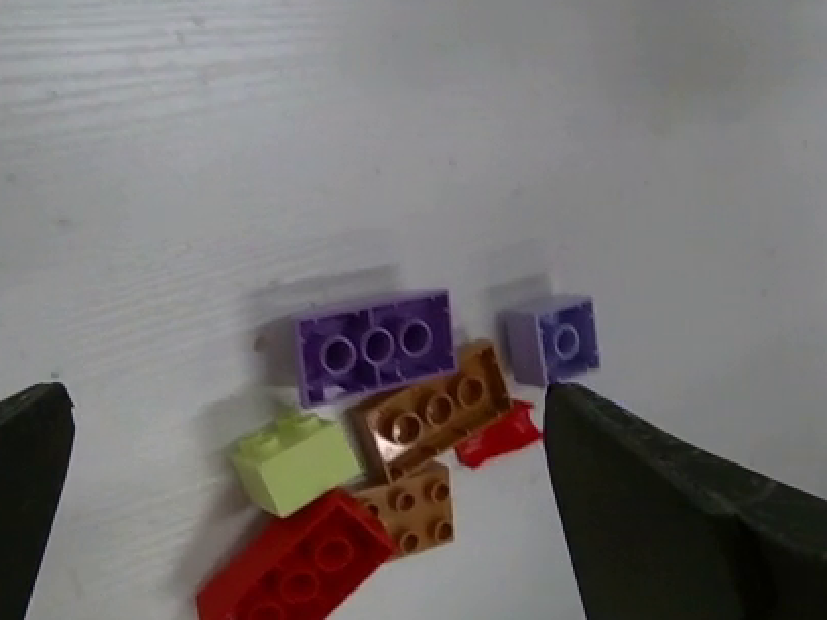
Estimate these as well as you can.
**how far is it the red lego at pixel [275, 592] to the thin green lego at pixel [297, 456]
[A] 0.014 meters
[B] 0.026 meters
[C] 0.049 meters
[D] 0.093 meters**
C

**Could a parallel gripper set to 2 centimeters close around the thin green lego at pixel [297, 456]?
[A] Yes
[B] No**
B

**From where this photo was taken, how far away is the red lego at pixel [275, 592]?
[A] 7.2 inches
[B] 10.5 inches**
B

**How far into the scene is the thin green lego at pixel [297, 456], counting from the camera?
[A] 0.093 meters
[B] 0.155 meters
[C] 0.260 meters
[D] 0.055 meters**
C

